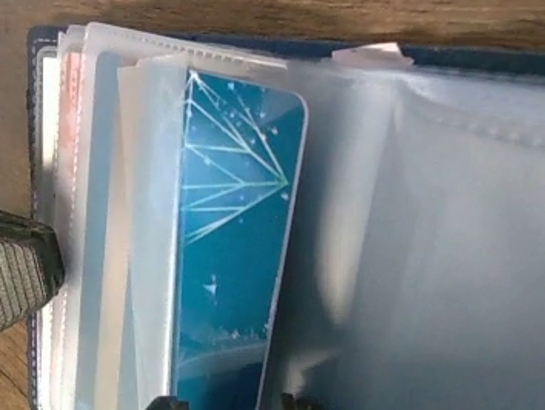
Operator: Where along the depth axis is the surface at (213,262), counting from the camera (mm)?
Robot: Roughly 92 mm from the viewpoint.
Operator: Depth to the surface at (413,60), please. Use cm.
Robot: About 8.5 cm from the camera.
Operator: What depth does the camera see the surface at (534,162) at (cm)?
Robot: The camera is 7.3 cm from the surface at (534,162).
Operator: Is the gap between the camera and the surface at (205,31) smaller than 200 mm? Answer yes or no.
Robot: Yes.
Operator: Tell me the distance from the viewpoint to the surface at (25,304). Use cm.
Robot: About 12.0 cm.
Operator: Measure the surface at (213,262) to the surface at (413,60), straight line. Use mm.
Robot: Straight line: 41 mm.
